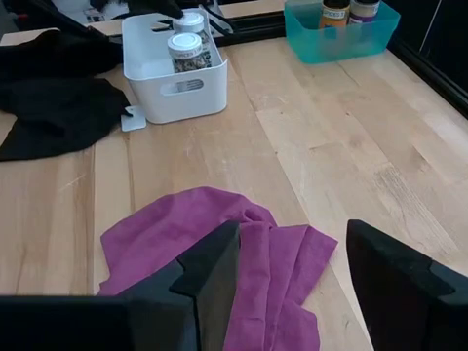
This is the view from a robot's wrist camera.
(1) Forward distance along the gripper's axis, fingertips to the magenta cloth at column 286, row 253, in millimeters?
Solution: approx. 165 millimeters
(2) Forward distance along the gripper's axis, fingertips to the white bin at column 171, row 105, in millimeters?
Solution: approx. 359 millimeters
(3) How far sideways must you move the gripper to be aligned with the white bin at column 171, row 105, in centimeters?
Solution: 14.4 centimeters to the left
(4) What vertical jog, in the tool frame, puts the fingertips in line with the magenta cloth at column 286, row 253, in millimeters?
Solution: 120 millimeters down
